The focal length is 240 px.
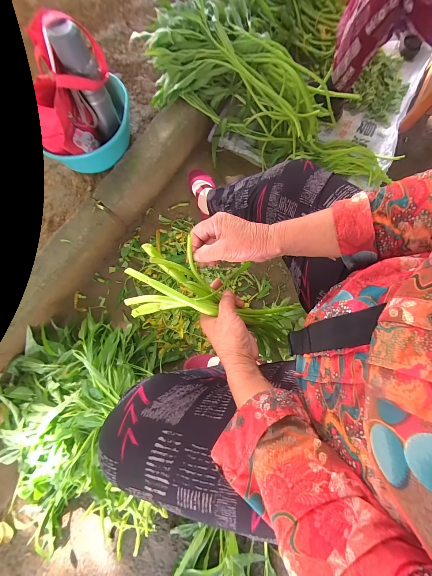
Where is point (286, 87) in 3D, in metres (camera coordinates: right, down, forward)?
(0.223, -0.631, 0.758)

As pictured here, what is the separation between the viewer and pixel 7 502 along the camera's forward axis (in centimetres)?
64.0

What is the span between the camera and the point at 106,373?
60.9 centimetres

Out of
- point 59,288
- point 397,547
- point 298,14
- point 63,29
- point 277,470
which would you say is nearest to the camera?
point 397,547

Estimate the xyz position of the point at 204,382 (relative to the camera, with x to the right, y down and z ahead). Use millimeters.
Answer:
(-17, 145, 370)

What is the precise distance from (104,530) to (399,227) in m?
0.912

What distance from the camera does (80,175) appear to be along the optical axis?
29.53 inches

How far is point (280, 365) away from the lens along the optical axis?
37.3 cm

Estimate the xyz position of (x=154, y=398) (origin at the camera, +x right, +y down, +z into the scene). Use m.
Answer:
(-0.086, 0.156, 0.339)

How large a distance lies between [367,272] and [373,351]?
0.108 metres

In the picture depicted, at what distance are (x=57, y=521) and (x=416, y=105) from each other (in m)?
1.526

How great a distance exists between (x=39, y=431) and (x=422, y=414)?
29.91 inches

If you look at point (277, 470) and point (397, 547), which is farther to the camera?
point (277, 470)

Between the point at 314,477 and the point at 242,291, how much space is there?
571 mm

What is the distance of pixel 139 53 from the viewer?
34.39 inches

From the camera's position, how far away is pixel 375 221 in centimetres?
26.0

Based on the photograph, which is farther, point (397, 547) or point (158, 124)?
point (158, 124)

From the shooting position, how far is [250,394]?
27.7 centimetres

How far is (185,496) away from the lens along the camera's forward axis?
0.909 feet

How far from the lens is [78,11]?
36.89 inches

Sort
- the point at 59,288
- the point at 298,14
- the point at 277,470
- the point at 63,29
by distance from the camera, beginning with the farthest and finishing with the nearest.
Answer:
the point at 298,14 > the point at 59,288 > the point at 63,29 > the point at 277,470

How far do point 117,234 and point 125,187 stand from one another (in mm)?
150
